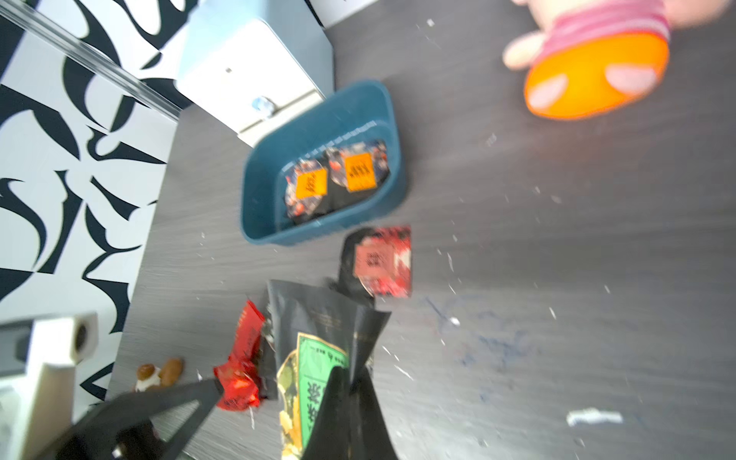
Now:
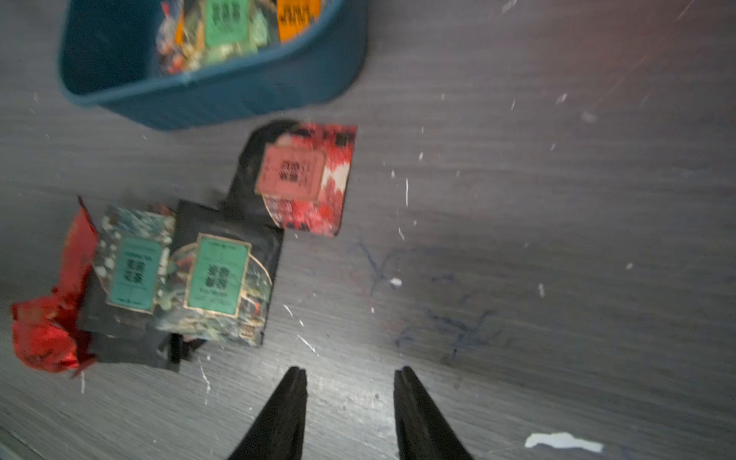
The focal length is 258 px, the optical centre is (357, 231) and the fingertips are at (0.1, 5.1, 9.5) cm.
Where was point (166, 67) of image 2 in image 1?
[293, 211]
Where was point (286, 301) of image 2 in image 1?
[384, 344]
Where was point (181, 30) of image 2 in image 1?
[299, 190]
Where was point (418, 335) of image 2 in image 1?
[477, 355]
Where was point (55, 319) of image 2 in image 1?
[244, 373]
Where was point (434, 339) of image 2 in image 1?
[488, 356]
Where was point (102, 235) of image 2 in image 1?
[268, 315]
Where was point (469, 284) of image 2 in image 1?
[504, 316]
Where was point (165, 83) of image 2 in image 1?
[306, 227]
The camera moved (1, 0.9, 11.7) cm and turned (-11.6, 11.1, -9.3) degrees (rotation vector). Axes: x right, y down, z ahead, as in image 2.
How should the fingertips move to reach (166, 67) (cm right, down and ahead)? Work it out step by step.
Match in image 1: (293, 211)
Lens distortion: small
Without the rotation = (293, 211) rotated by (11.6, -11.1, 9.3) degrees = (242, 138)
Shift in x = 242 - 166 = 76 px
Pixels from centre = 242 - 357 = -115 px
Depth = (focal length × move right - pixels from centre × move ahead) / shift = (258 × 1 - (-115) × 11.7) / 76 = (258 - (-1345.5)) / 76 = 1603.5 / 76 = 21.1 cm
Right of the camera ≈ -15.5 cm
Down from the camera ≈ -12.5 cm
From the fingertips = (right, down, depth) - fingertips = (-15.5, -12.5, 21.1) - (0.1, 5.1, 9.5) = (-15.6, -17.6, 11.6) cm
Between the fingers? no
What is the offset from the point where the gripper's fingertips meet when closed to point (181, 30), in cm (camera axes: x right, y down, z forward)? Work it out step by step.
Match in image 1: (299, 190)
Lens distortion: small, but non-square pixels can throw off triangulation
Estimated depth ≈ 20.6 cm
Right of the camera ≈ -14.0 cm
Down from the camera ≈ -15.0 cm
From the fingertips = (right, down, depth) - fingertips = (-14.0, -15.0, 20.6) - (0.1, 5.1, 9.5) = (-14.1, -20.1, 11.1) cm
Between the fingers? no
